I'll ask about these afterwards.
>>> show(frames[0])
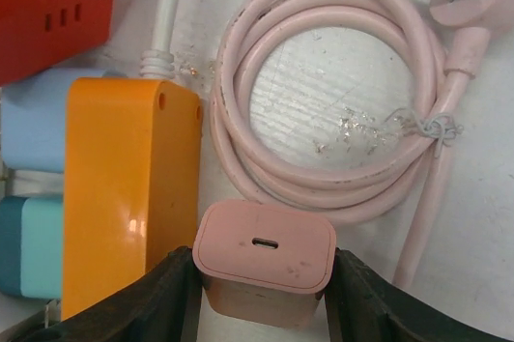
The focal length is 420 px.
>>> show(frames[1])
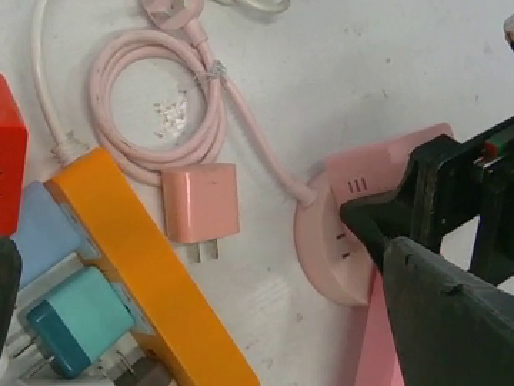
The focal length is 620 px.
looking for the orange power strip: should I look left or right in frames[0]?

left

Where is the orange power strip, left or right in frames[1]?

left

